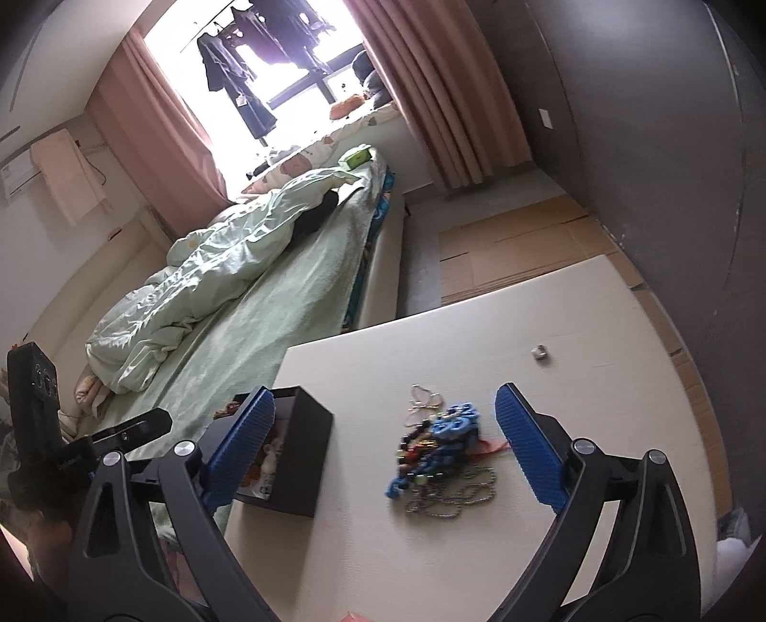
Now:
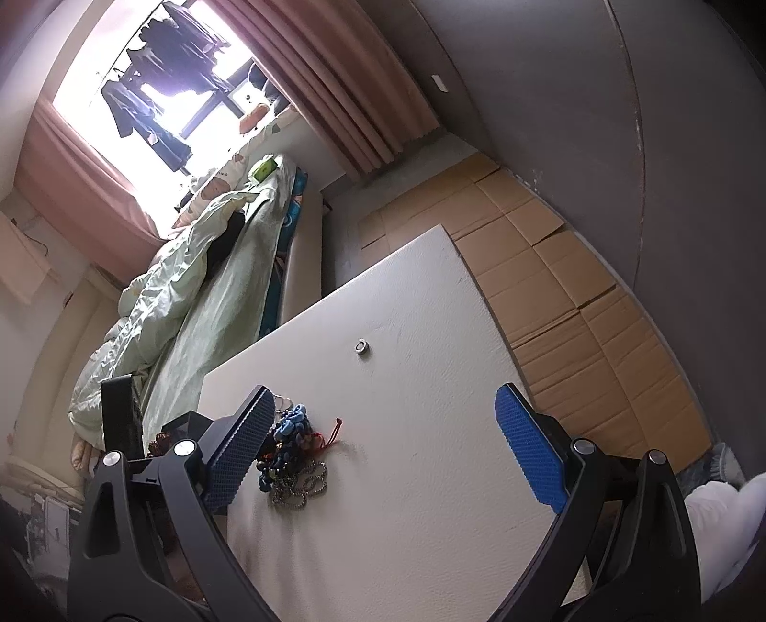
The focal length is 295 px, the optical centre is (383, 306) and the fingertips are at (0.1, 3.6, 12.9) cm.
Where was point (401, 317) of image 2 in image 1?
[583, 330]
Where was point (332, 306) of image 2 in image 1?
[493, 305]
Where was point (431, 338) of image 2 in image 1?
[616, 354]
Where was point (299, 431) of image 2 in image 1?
[475, 432]
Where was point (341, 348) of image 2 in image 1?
[513, 349]
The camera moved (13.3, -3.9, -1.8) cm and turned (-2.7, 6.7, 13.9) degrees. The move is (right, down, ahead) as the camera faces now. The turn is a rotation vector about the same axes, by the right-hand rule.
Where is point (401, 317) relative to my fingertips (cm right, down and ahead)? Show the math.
Same point in image 1: (583, 330)
Lens distortion: too large to triangulate
Estimated depth: about 25.7 cm
Right of the camera = (x - centre x) * depth / focal length = (401 - 383) * 25.7 / 295 = 1.6 cm
Down from the camera = (y - centre y) * depth / focal length = (317 - 306) * 25.7 / 295 = 1.0 cm
Offset = (right, down, depth) - fingertips = (1.6, 1.0, 25.7) - (0.1, 3.6, 12.9) = (1.5, -2.6, 12.8) cm
Between the fingers? no
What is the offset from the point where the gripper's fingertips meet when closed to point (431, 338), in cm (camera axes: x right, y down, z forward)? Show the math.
Same point in image 1: (616, 354)
Lens distortion: too large to triangulate
Estimated depth: about 22.6 cm
Right of the camera = (x - centre x) * depth / focal length = (431 - 383) * 22.6 / 295 = 3.7 cm
Down from the camera = (y - centre y) * depth / focal length = (338 - 306) * 22.6 / 295 = 2.5 cm
Offset = (right, down, depth) - fingertips = (3.7, 2.5, 22.6) - (0.1, 3.6, 12.9) = (3.6, -1.1, 9.7) cm
Between the fingers? no
